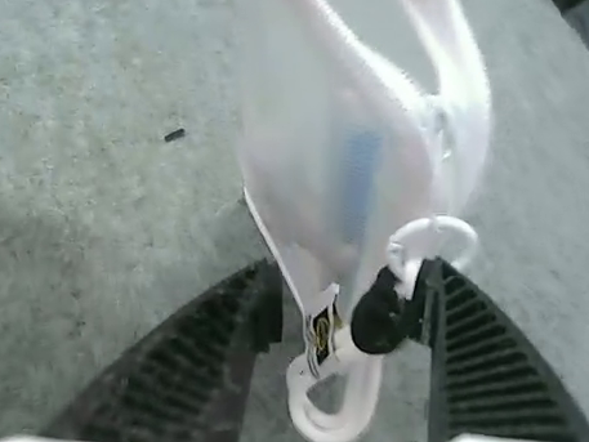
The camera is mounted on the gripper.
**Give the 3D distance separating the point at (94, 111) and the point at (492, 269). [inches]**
10.2 in.

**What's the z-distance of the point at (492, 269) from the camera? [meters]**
0.369 m.

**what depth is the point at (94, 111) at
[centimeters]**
33.2 cm.

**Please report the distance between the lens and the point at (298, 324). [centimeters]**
31.9 cm.

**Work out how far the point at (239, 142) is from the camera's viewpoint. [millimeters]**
352 mm.

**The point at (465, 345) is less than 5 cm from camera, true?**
No.

